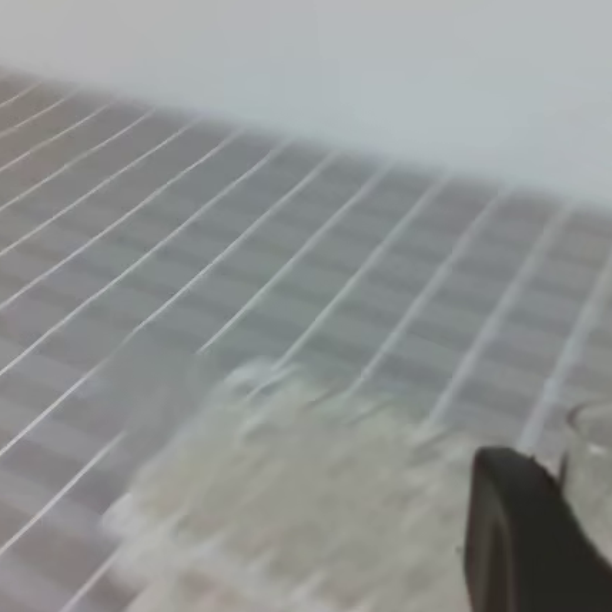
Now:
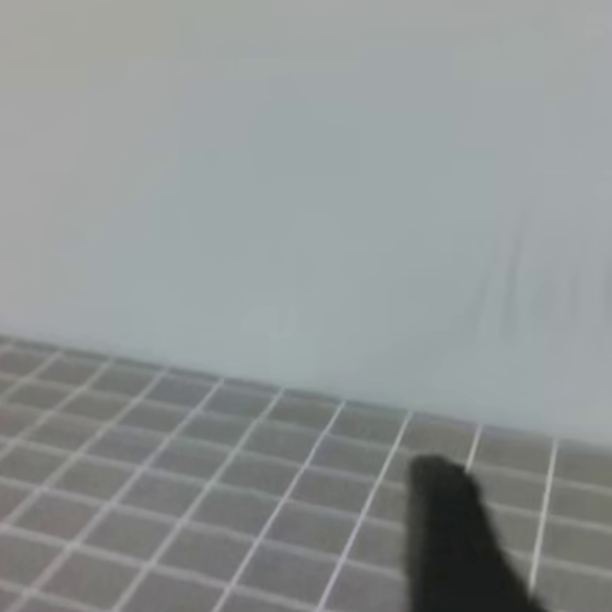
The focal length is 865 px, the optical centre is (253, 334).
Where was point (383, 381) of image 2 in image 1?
out of view
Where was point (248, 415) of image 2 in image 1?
[477, 211]
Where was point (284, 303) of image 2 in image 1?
[525, 99]
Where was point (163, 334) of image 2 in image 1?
[390, 127]
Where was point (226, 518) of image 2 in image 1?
[465, 304]
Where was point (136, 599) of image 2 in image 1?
[391, 367]
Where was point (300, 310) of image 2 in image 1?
[541, 107]
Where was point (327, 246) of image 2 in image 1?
[583, 39]
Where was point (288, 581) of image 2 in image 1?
[531, 363]
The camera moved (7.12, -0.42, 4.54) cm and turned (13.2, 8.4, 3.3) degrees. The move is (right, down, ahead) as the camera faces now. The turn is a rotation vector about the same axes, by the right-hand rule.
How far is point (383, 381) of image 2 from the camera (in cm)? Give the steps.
Match in image 1: out of view, so can't triangulate
Depth by eye ≈ 61.9 cm
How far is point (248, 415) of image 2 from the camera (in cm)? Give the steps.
Match in image 1: (477, 211)
Lens distortion: small
Without the rotation = (477, 211) rotated by (-13.2, -8.4, -3.3) degrees = (343, 403)
Parallax in x = 343 - 248 = 95 px
Pixels from centre = 343 - 253 = 90 px
Depth = (focal length × move right - pixels from centre × move ahead) / parallax = (865 × 7.12 - 90 × 4.54) / 95 = (6158.8 - 408.6) / 95 = 5750.2 / 95 = 60.5 cm
